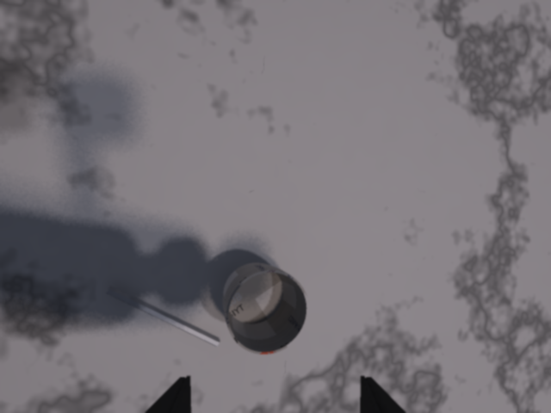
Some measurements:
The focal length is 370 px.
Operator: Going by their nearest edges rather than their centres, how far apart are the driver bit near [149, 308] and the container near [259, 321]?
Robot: 1.4 centimeters
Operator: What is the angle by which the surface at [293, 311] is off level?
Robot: 86°
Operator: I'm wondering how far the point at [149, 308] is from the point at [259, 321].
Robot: 6.6 centimeters
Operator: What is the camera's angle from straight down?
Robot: 16°
